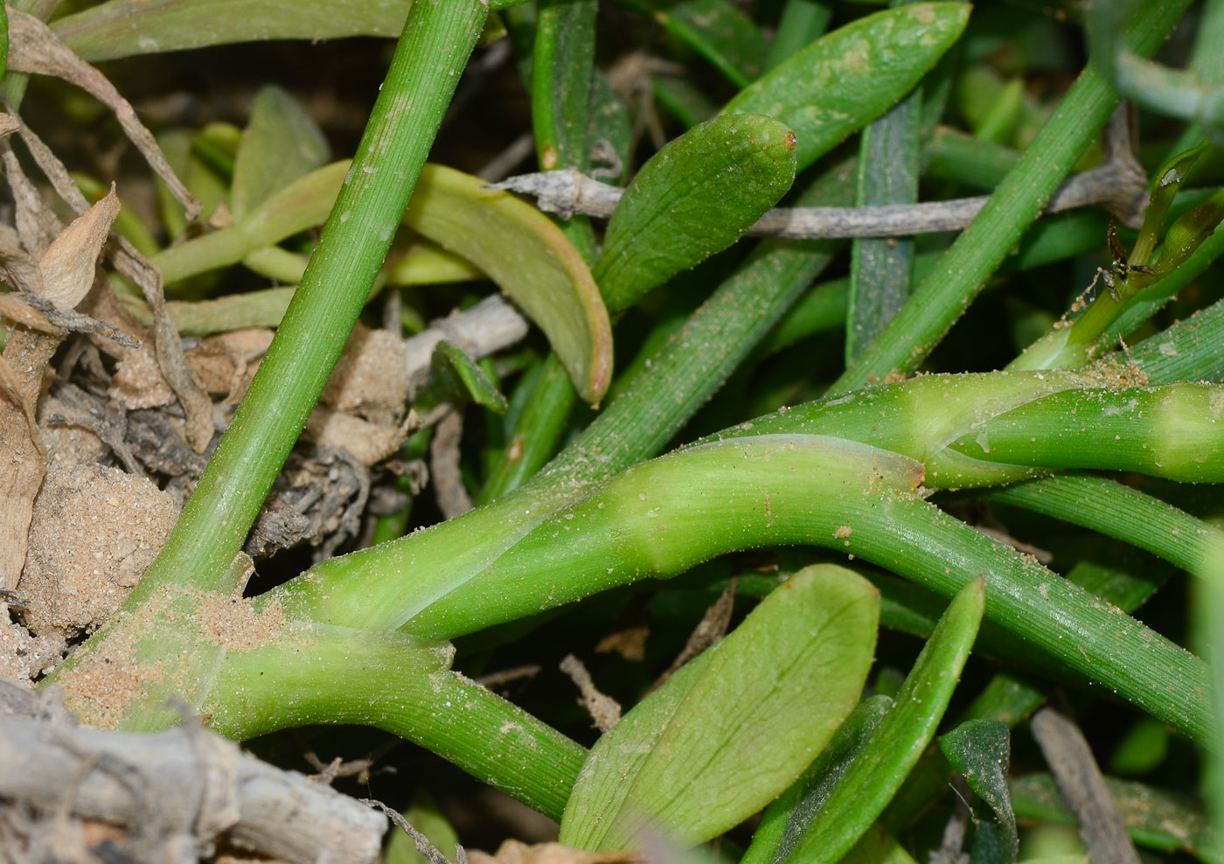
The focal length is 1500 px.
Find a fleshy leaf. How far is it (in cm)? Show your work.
Position in the image: (732, 719)
Endpoints: (578, 846), (877, 594)
Apparent size = √((877 - 578)² + (846 - 594)²) = 391 px
True size ≈ 3.8 cm
Depth = focal length · true size / apparent size = 1500 · 3.8 / 391 = 14.6 cm
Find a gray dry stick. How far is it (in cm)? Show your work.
Position in the image: (865, 223)
Endpoints: (498, 189), (1144, 198)
Apparent size = √((1144 - 498)² + (198 - 189)²) = 646 px
True size ≈ 8.0 cm
Depth = focal length · true size / apparent size = 1500 · 8.0 / 646 = 18.6 cm
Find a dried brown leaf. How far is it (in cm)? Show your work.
Position in the image: (77, 254)
Endpoints: (52, 301), (114, 185)
Apparent size = √((114 - 52)² + (301 - 185)²) = 132 px
True size ≈ 1.4 cm
Depth = focal length · true size / apparent size = 1500 · 1.4 / 132 = 15.9 cm
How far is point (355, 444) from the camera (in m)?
0.18
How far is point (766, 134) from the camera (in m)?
0.15
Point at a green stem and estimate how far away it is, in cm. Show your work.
Position in the image: (814, 515)
Endpoints: (404, 576), (1199, 662)
Apparent size = √((1199 - 404)² + (662 - 576)²) = 800 px
True size ≈ 8.3 cm
Depth = focal length · true size / apparent size = 1500 · 8.3 / 800 = 15.6 cm
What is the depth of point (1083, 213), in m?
0.20
